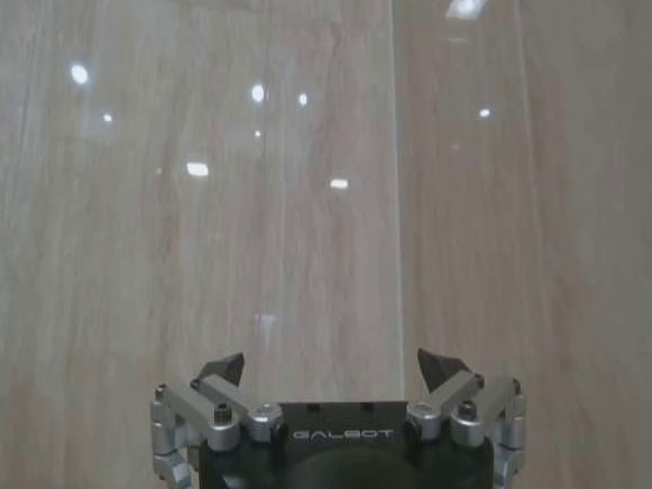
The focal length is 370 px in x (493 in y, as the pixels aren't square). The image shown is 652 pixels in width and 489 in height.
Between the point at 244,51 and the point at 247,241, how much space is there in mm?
222

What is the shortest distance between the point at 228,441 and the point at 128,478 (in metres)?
0.404

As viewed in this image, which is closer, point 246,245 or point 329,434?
point 329,434

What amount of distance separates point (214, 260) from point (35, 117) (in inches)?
11.16

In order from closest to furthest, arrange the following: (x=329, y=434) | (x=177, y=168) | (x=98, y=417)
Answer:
(x=329, y=434) → (x=98, y=417) → (x=177, y=168)

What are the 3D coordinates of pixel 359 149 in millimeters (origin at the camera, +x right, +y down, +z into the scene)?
(50, -105, 544)

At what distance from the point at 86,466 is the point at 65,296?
158mm

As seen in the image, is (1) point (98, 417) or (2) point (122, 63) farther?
(2) point (122, 63)

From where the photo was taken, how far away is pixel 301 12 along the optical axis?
57.4cm

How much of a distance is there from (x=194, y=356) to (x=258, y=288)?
0.104 meters

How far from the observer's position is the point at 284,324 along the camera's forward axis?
0.484 m

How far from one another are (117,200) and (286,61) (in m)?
0.285

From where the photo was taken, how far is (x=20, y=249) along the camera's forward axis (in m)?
0.449

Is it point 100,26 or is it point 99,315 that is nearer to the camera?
point 99,315

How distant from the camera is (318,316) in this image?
0.491 meters

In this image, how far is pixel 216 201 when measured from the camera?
19.66 inches

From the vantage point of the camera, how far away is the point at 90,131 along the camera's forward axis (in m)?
0.490

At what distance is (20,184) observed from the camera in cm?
46.2

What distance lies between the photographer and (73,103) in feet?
1.615

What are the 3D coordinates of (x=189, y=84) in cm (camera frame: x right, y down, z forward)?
(-19.9, -17.3, 52.3)

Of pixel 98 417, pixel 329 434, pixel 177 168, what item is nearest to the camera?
pixel 329 434

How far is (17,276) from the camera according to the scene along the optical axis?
0.443m

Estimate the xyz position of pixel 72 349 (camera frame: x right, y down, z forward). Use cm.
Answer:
(-31.6, 9.8, 44.0)
